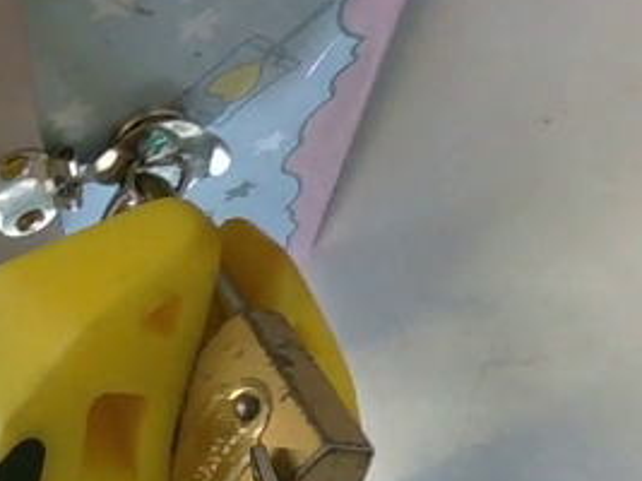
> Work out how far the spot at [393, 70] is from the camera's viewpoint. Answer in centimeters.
17.3 centimetres.
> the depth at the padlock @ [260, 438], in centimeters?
10.9 centimetres.
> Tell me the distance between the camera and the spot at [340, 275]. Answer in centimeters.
22.6 centimetres.
